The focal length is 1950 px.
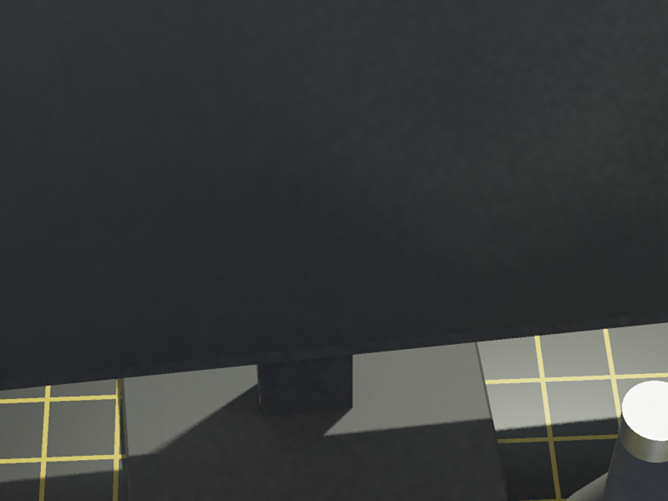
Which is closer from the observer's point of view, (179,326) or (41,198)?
(41,198)

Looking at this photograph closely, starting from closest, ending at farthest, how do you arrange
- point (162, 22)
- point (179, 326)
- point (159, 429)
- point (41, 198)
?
point (162, 22), point (41, 198), point (179, 326), point (159, 429)

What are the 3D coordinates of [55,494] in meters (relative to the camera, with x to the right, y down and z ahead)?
(-0.164, 0.144, 1.147)

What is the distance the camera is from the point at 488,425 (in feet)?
3.816

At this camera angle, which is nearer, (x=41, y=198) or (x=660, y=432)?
(x=660, y=432)

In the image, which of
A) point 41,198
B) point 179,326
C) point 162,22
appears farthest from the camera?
point 179,326

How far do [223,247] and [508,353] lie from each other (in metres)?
0.257

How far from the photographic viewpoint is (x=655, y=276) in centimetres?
108.8

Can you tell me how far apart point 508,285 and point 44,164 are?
0.904 ft

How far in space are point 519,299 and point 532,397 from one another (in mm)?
117

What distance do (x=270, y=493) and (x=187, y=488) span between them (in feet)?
0.159

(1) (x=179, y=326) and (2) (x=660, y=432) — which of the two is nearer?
(2) (x=660, y=432)

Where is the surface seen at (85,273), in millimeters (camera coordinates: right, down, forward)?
(-131, 12, 1026)

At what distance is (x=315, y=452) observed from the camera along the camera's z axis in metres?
1.152

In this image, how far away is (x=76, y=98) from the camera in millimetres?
923

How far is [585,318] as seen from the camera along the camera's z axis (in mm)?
1112

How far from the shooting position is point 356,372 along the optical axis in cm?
118.8

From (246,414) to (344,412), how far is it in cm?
5.9

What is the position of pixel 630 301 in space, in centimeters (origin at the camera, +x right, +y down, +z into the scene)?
(16.8, 2.9, 110.4)

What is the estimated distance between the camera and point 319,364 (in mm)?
1133

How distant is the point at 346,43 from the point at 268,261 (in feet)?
0.539

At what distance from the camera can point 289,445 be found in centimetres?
115.5

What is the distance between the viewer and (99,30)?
89.0 centimetres
